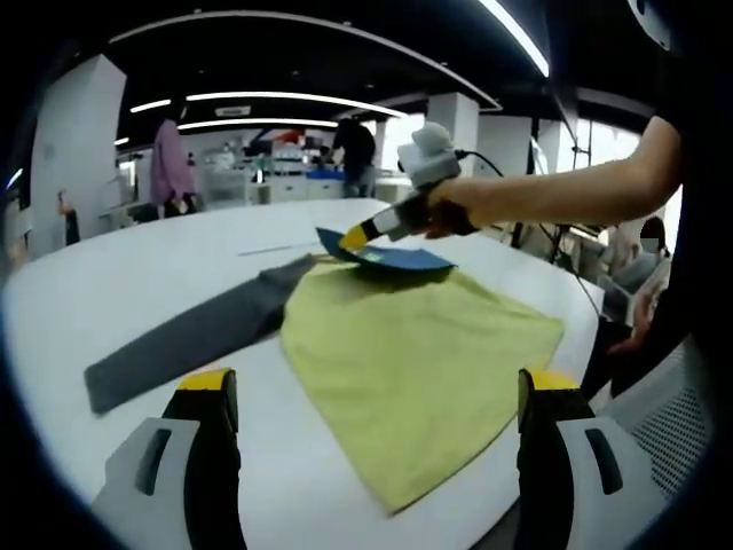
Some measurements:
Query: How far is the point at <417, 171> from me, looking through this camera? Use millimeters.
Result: 263 mm, roughly.
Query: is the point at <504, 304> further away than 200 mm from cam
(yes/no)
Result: Yes
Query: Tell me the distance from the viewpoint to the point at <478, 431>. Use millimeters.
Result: Estimated at 158 mm.
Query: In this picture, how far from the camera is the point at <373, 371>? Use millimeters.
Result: I'd say 222 mm.
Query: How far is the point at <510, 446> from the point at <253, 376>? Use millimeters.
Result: Just about 242 mm.
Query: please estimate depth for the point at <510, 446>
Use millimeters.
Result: The depth is 139 mm.
